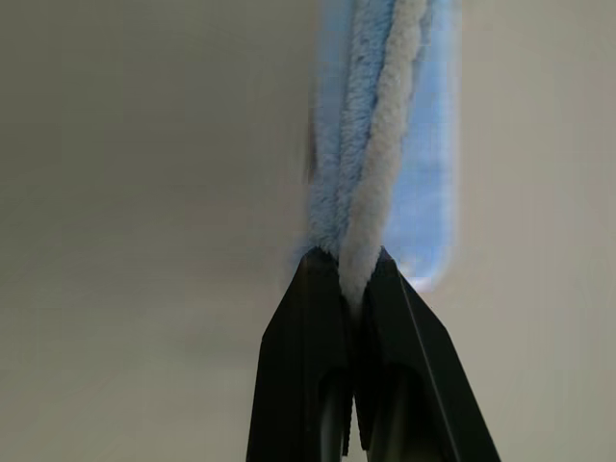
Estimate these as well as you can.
Is distance camera to the spot at column 359, row 425 smaller than 13 cm? Return a boolean.
Answer:
True
Not the pixel distance, the real one: how far is the spot at column 305, row 269 from the spot at column 385, row 47 in cm? A rough figure will do. Reply in plain English.
Answer:
Roughly 5 cm in a straight line.
Work out how far the spot at column 348, row 423 is from the camera's viewpoint. Measure in cm. A rough figure will do. Reply in plain English.
Answer:
It's roughly 7 cm from the lens.
How much distance separates the camera from the spot at column 376, row 432 in cm? A rough figure will do. Reply in plain English.
Answer:
Estimated at 7 cm.
Depth estimate for the spot at column 385, row 47, please. Measure in cm. A rough figure will do. Reply in plain English.
Answer:
It's about 7 cm away.
